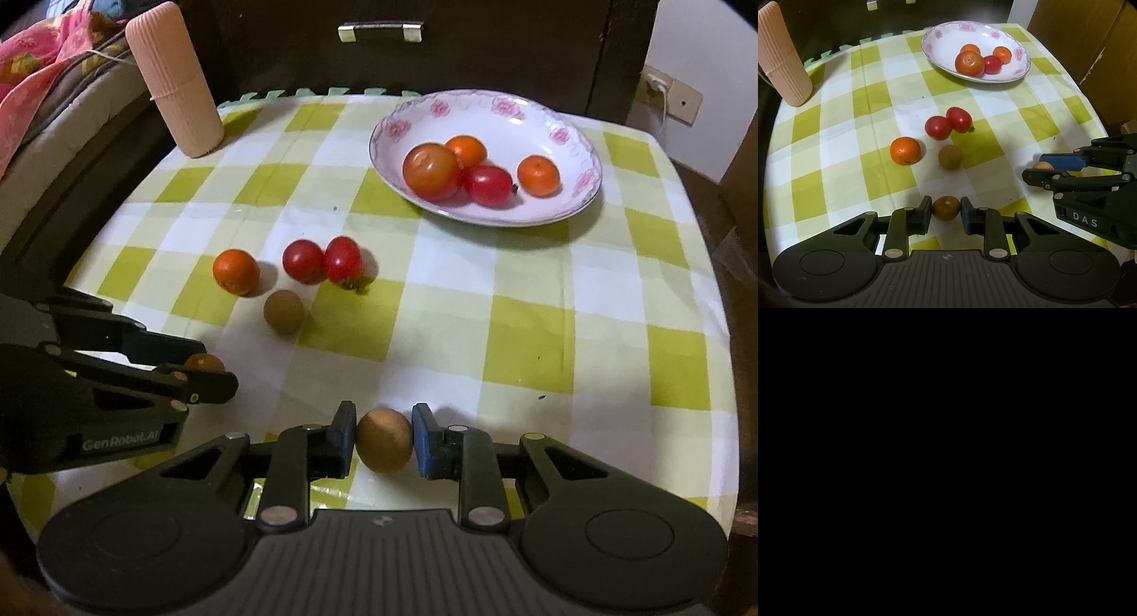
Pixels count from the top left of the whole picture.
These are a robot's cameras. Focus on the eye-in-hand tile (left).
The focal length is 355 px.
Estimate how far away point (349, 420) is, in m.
0.12
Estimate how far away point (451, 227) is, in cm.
24.1
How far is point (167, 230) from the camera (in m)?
0.28
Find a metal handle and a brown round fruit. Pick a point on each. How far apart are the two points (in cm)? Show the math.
Metal handle: pixel (379, 32), depth ≈ 26.7 cm
Brown round fruit: pixel (383, 439), depth ≈ 13.0 cm
Offset in the image plane ≈ 34.4 cm
Depth offset = 26.7 − 13.0 = 13.7 cm
Distance = √(offset in the image plane² + depth offset²) = √(34.4² + 13.7²) = 37.0 cm
